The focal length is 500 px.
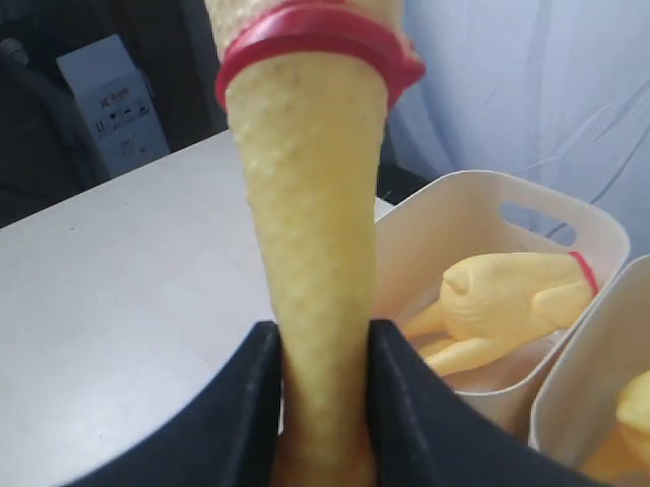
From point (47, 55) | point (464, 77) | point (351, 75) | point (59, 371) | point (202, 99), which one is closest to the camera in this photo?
point (351, 75)

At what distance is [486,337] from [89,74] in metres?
1.535

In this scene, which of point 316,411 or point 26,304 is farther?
point 26,304

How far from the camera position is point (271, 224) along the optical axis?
10.4cm

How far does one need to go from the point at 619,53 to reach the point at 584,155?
132 mm

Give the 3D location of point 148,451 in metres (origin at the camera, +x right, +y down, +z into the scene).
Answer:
(-0.023, 0.031, 0.067)

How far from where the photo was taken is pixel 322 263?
100 mm

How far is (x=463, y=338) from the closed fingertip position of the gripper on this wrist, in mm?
338

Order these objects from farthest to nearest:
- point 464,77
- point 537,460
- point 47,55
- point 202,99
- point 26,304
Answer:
point 202,99
point 47,55
point 464,77
point 26,304
point 537,460

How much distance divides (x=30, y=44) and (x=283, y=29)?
1.963 metres

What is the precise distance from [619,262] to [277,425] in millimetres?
396

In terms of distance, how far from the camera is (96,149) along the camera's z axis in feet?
5.448

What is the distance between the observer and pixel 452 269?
43.0cm

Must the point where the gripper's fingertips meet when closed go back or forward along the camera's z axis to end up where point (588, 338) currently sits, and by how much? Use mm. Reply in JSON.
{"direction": "forward", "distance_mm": 250}

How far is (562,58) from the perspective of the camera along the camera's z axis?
1.976 ft

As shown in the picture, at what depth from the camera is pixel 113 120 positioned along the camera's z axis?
5.460 feet

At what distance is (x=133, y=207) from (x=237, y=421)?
0.772 meters

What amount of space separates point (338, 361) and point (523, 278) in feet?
1.183

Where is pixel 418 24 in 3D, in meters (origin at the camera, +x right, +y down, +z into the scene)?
(0.147, -0.303, 0.772)

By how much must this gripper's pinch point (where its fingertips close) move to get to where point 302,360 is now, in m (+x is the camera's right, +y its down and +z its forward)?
(-0.004, -0.004, -0.019)

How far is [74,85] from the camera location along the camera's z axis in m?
1.537

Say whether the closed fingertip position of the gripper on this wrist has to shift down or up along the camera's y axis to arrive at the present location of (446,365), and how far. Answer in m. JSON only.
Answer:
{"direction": "down", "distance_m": 0.092}

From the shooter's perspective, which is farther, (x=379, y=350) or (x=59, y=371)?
(x=59, y=371)

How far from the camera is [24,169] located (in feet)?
6.166

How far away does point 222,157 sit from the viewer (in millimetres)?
895

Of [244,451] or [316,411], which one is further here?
[316,411]

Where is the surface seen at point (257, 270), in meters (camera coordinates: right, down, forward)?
(-0.085, 0.062, 0.646)
